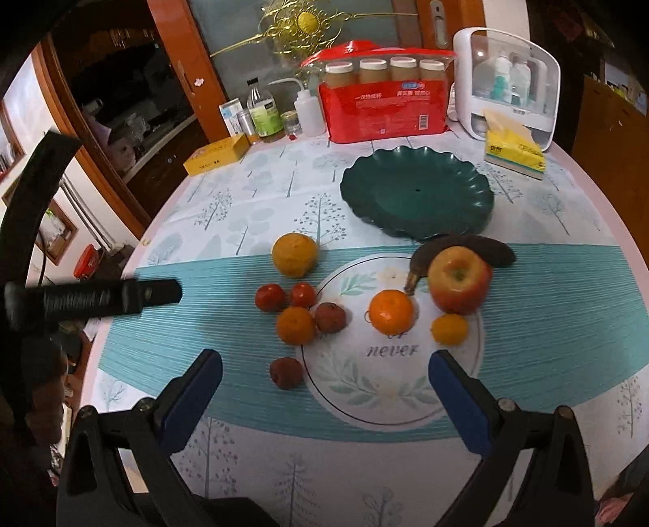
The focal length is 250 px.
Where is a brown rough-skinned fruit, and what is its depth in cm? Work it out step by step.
Pixel: (284, 370)
Edges: (269, 373), (302, 373)
Size in the image = 302 - 269 = 33 px
Physical size ~ 3.1 cm
Depth = focal length * physical size / size in the image = 250 * 3.1 / 33 = 23.5 cm
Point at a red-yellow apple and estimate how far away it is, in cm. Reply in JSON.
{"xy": [458, 275], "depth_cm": 21.3}
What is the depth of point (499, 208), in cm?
30.9
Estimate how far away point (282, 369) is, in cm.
22.1
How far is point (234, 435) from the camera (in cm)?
21.0
